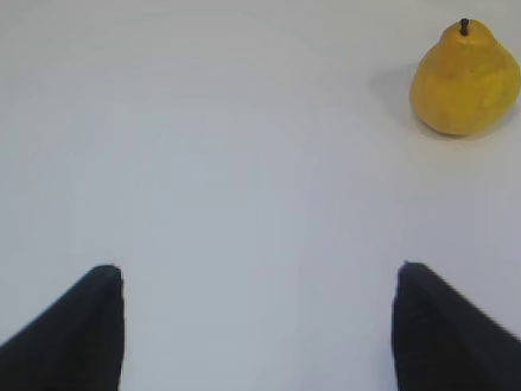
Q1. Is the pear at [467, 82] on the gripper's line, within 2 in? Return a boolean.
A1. False

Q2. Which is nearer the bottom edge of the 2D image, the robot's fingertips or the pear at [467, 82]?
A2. The robot's fingertips.

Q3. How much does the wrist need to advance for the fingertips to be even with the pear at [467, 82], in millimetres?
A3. 276 mm.

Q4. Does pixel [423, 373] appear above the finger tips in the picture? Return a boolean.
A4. False.

